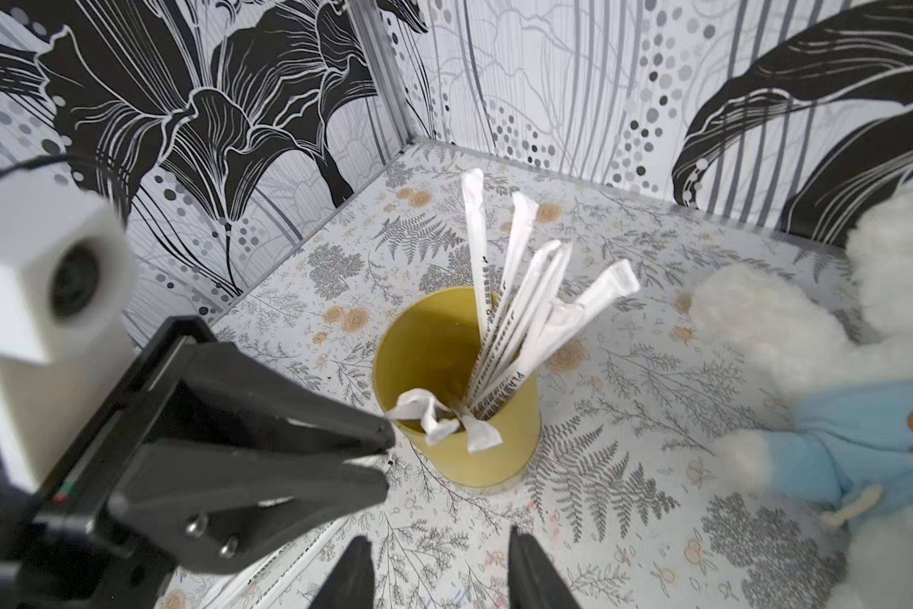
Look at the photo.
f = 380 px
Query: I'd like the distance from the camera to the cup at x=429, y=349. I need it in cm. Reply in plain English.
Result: Close to 33.1 centimeters.
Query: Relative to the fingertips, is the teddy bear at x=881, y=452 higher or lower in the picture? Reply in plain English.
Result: In the picture, the teddy bear at x=881, y=452 appears higher than the fingertips.
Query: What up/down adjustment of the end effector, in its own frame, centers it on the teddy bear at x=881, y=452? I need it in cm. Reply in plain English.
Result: You'd move 7.5 centimeters down.
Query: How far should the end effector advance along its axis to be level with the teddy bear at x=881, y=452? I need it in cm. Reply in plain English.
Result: 12.0 centimeters along the approach axis.
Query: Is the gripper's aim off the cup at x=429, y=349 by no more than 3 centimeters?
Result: No.
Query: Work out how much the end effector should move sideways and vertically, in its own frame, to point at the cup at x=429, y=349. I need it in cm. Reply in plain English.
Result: You'd move 1.2 centimeters left and 6.7 centimeters down.
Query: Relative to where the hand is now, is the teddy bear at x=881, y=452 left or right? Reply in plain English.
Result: Hmm, right.
